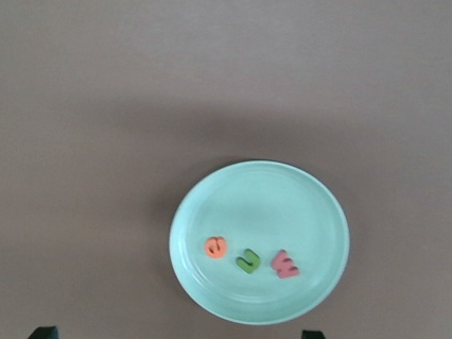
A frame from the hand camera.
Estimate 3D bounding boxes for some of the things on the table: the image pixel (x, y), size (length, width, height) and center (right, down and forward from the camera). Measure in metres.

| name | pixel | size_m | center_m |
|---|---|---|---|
| turquoise plate | [256, 241] | [0.193, 0.190, 0.022] | [0.037, 0.085, 0.470] |

